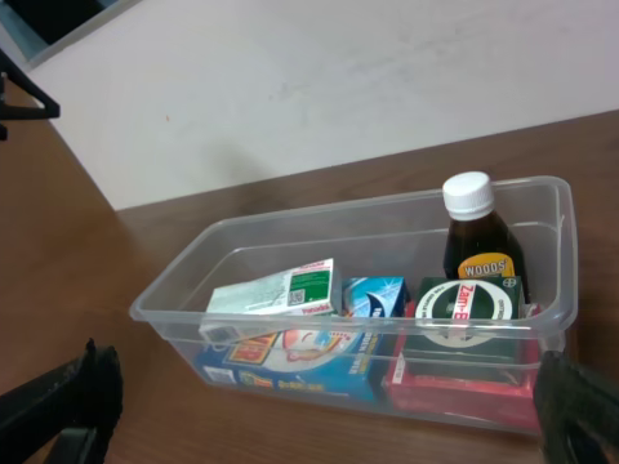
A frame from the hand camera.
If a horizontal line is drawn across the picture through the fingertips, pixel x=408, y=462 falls below it.
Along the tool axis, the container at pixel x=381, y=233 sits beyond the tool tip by 24.5 centimeters.
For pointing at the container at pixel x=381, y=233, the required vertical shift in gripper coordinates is down.
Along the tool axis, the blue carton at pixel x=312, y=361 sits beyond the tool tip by 15.1 centimeters.
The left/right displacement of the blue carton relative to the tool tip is 1.1 centimeters left.
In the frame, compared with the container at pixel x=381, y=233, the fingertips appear lower.
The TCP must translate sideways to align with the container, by 4.3 centimeters right.
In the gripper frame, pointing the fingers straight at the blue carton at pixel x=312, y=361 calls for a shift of 1.1 centimeters left and 13.0 centimeters down.
